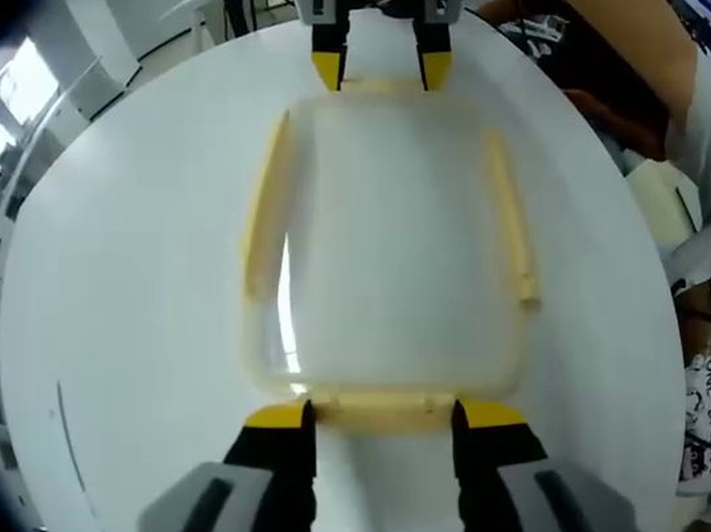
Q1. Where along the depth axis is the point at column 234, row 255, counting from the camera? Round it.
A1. The depth is 15 centimeters.

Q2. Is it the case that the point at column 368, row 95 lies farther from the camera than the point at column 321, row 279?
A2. Yep

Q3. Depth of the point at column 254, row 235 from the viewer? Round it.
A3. Looks like 15 centimeters.

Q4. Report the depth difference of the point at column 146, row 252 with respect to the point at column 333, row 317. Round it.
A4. About 3 centimeters further away.

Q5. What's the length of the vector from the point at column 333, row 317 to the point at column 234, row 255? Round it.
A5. It comes to 7 centimeters.

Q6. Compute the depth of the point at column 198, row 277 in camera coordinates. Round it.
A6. Approximately 15 centimeters.

